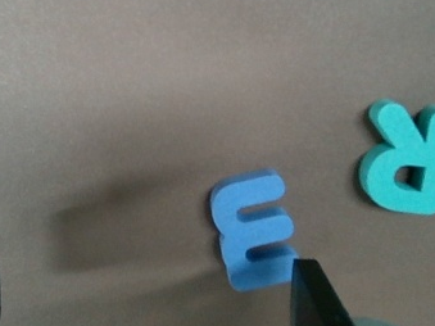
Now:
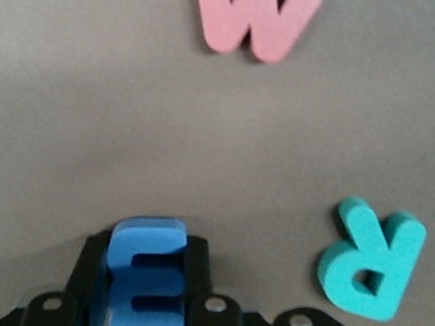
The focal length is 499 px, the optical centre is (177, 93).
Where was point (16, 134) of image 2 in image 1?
[45, 96]
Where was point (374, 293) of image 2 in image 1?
[418, 188]
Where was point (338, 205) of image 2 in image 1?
[367, 110]
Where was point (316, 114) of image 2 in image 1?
[329, 24]
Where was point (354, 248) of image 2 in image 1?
[391, 147]
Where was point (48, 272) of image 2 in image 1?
[99, 225]
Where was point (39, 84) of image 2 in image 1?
[58, 44]
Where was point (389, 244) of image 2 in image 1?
[424, 137]
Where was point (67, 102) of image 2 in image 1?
[87, 56]
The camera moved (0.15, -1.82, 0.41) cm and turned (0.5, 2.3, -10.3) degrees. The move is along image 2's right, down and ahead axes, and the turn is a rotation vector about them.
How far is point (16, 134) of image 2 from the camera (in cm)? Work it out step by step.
Match in image 1: (45, 96)
Lens distortion: small
With the camera's turn undone = (45, 96) rotated by (-0.5, -2.3, 10.3) degrees = (25, 75)
Parallax in y = 75 - 134 = -59 px
Pixels from centre = 75 - 93 = -18 px
Depth = (focal length * move down - pixels from centre * move ahead) / parallax = (499 * (-1.82) - (-18) * 0.41) / (-59) = (-908.18 - (-7.38)) / (-59) = -900.8 / (-59) = 15.3 cm
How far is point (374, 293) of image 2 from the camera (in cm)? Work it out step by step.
Match in image 1: (418, 188)
Lens distortion: small
With the camera's turn undone = (418, 188) rotated by (-0.5, -2.3, 10.3) degrees = (374, 230)
Parallax in y = 230 - 293 = -63 px
Pixels from centre = 230 - 93 = 137 px
Depth = (focal length * move down - pixels from centre * move ahead) / parallax = (499 * (-1.82) - 137 * 0.41) / (-63) = (-908.18 - 56.17) / (-63) = -964.35 / (-63) = 15.3 cm
